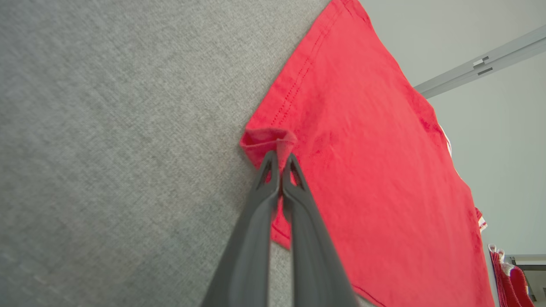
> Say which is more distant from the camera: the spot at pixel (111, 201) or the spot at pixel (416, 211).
the spot at pixel (416, 211)
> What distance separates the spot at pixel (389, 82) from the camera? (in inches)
about 10.1 inches
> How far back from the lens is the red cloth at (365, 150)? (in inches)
about 6.9 inches
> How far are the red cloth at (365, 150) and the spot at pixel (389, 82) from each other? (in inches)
about 5.3 inches
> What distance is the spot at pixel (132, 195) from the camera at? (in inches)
about 3.3 inches
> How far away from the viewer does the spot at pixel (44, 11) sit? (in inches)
about 3.0 inches
